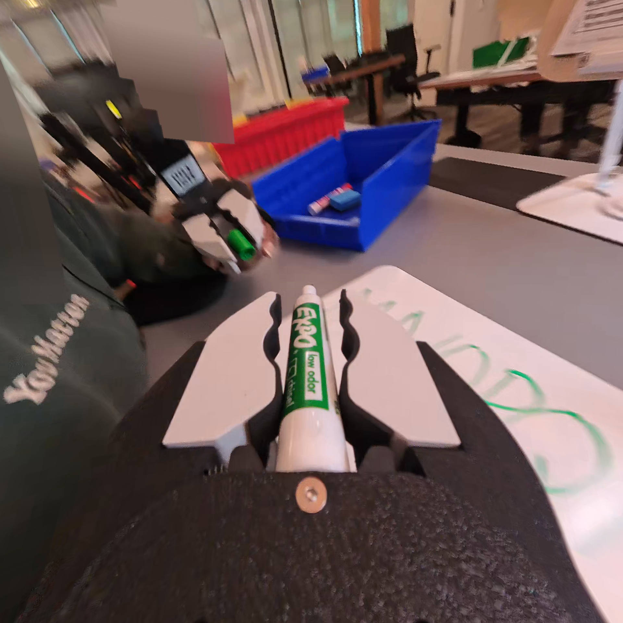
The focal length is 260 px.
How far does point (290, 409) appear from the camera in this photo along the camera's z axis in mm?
72

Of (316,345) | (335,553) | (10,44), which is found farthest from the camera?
(10,44)

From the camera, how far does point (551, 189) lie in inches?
15.80

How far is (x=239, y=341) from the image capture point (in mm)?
94

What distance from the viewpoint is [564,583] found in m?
0.042

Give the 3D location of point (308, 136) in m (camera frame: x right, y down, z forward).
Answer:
(-0.008, -0.530, 0.792)

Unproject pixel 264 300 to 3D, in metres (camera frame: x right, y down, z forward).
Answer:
(-0.021, -0.005, 0.118)

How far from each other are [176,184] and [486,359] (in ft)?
1.202

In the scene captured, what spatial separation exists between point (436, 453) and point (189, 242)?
0.267m

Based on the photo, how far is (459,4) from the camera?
3.527m

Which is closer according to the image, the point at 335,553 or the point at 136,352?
the point at 335,553

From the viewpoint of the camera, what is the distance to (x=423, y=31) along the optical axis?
393.8 cm

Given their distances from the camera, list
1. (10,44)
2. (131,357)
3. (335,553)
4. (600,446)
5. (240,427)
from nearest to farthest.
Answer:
1. (335,553)
2. (240,427)
3. (600,446)
4. (131,357)
5. (10,44)

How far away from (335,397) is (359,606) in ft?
0.145

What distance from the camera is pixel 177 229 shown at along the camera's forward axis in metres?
0.279

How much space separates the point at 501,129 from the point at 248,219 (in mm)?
4016

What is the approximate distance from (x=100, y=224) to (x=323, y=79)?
3.451m

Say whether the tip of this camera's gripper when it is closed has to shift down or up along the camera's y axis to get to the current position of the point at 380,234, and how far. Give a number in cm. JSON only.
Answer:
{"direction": "up", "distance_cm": 11.5}

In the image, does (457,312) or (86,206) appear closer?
(457,312)

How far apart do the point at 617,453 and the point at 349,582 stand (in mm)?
228

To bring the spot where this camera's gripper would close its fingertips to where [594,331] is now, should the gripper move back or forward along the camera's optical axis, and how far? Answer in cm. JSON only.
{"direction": "forward", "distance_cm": 8.1}

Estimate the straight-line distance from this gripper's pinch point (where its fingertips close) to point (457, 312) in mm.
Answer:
199

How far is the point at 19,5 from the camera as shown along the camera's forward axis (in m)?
3.593

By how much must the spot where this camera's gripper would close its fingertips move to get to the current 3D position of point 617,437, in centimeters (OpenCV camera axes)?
(19.8, 9.0, 2.5)

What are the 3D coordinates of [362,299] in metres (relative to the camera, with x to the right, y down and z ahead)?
(0.023, -0.005, 0.118)

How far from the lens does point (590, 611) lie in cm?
4.0
